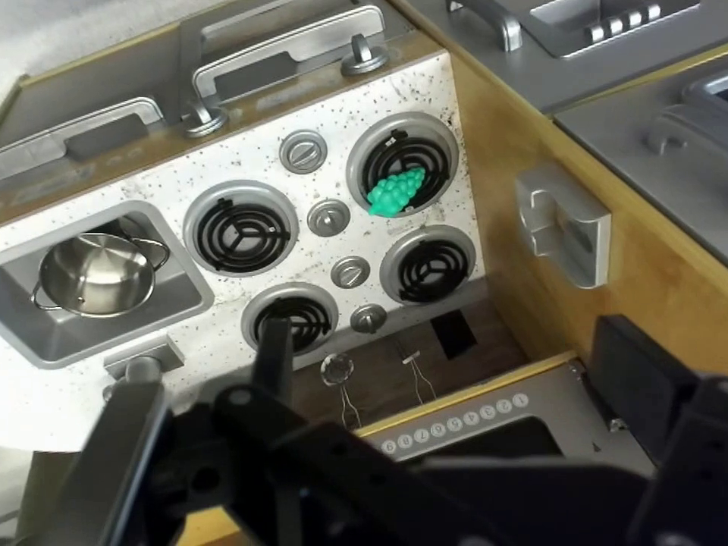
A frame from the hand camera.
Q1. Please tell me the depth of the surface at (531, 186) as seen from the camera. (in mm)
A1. 426 mm.

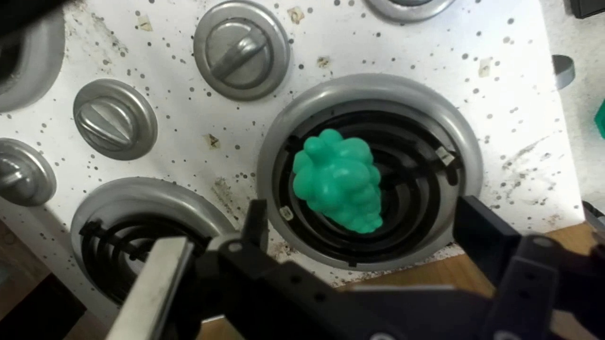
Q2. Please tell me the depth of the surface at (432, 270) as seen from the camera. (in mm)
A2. 225 mm.

